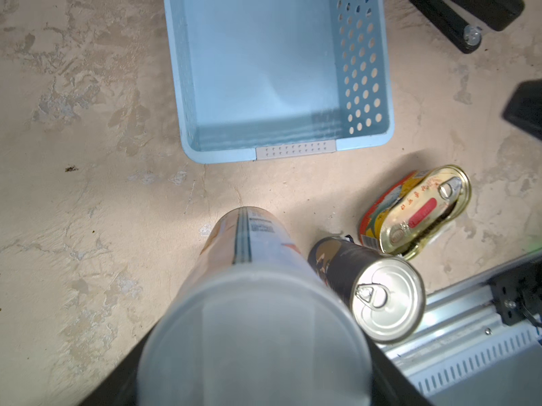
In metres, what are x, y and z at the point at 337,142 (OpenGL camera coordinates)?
(0.063, 0.055, -0.220)

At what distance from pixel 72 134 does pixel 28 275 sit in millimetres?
155

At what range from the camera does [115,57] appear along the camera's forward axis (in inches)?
9.96

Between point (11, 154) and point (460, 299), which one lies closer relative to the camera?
point (11, 154)

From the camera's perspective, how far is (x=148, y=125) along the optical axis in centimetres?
26.3

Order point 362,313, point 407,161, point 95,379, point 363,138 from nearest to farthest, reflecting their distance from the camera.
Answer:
1. point 362,313
2. point 363,138
3. point 95,379
4. point 407,161

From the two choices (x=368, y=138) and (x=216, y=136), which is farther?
(x=216, y=136)

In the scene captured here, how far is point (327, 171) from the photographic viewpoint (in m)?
0.31

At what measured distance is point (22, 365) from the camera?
24.2cm

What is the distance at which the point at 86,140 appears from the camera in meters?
0.25

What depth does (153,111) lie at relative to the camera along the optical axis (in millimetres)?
263

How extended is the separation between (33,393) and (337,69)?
51.3 centimetres

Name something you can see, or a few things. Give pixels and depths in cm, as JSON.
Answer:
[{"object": "oval gold tin", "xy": [422, 210], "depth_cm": 29.3}, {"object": "light blue basket", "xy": [186, 116], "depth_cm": 20.6}, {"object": "silver pull-tab tin", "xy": [383, 302], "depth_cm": 20.9}]

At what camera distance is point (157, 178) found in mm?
266

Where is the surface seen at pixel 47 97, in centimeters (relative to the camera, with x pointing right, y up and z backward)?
(-25.0, 11.0, -24.0)

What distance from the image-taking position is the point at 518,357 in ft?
1.23

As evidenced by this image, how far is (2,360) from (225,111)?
35.9 centimetres

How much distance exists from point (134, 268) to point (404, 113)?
0.41 meters
